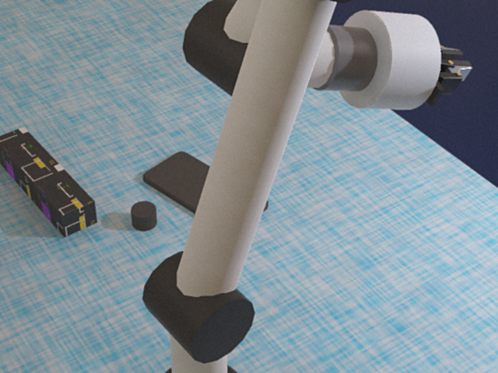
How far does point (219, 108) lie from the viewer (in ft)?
4.014

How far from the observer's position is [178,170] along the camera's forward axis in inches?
43.47

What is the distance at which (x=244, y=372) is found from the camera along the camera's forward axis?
2.875 feet

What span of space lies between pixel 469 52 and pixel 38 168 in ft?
6.642

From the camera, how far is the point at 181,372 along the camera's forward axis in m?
0.765

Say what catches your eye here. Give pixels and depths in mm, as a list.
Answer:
- box (47,183): 1039 mm

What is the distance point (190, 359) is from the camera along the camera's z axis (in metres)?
0.748

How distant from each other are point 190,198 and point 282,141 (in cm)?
42.4

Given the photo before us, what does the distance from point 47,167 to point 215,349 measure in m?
0.428

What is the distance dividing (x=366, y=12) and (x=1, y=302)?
494 millimetres

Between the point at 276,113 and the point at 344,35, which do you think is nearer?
the point at 276,113

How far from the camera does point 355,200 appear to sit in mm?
1079

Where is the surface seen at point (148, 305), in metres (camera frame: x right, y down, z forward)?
(-0.084, 0.099, 0.739)

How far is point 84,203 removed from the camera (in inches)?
39.85

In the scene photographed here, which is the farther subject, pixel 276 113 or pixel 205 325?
pixel 205 325

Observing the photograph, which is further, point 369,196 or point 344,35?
point 369,196

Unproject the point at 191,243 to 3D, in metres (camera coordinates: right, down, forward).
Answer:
(-0.046, 0.045, 0.700)

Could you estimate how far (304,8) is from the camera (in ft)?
1.965
